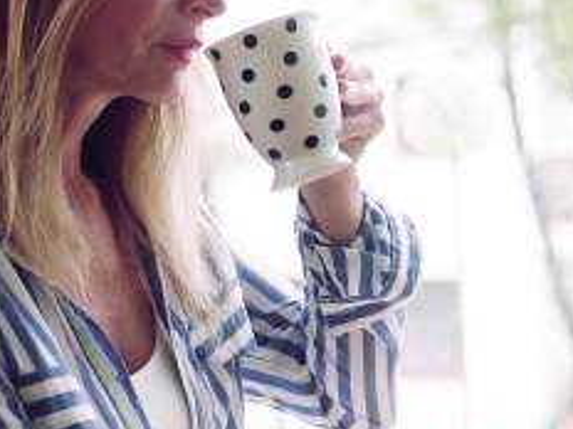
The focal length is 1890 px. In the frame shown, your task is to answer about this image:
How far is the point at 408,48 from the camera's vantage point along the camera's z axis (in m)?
2.52

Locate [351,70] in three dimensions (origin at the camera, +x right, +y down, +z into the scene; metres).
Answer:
(0.06, -0.13, 1.67)

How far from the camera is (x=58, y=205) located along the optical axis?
160 cm

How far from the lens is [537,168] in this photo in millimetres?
2490

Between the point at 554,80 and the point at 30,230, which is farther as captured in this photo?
the point at 554,80

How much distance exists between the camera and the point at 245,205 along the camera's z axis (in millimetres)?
2610

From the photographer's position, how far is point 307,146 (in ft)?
4.97

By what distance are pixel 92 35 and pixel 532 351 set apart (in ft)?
3.56

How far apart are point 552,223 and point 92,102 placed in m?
0.97

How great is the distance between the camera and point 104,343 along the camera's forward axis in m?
1.60

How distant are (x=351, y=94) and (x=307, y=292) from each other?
25 centimetres

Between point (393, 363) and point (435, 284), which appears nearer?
point (393, 363)

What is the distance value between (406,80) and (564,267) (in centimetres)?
33

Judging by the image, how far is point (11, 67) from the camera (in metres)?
1.59

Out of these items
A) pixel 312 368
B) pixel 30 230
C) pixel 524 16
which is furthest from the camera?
pixel 524 16

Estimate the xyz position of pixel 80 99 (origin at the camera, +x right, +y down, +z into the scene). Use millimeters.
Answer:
(-180, -101, 1675)

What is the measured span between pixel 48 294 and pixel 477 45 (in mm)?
1064

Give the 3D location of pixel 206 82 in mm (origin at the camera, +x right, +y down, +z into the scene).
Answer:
(-79, -131, 1879)

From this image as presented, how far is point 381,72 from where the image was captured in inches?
99.9

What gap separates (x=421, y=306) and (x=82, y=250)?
100cm

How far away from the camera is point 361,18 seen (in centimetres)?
254

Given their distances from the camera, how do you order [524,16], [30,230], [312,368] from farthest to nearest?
1. [524,16]
2. [312,368]
3. [30,230]
